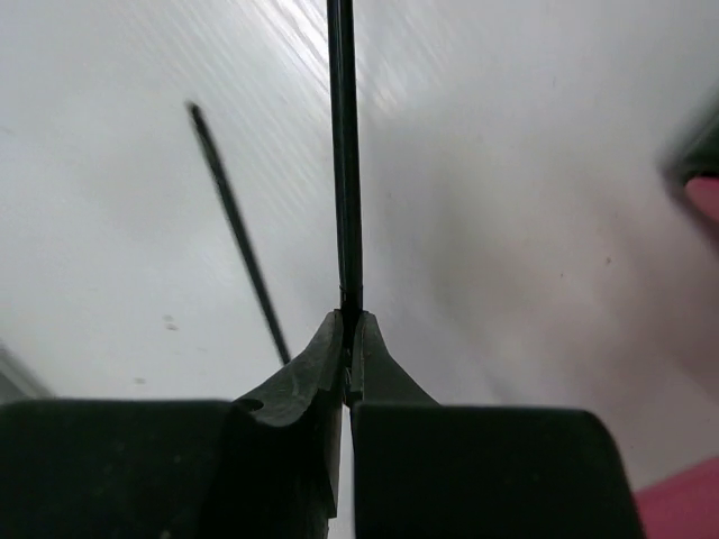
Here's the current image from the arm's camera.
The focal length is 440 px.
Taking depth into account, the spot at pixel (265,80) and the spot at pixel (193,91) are 3 cm apart.
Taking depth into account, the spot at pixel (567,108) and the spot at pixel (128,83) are 20 cm apart.
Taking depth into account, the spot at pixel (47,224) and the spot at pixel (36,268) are 3 cm apart.
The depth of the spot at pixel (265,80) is 20 cm.
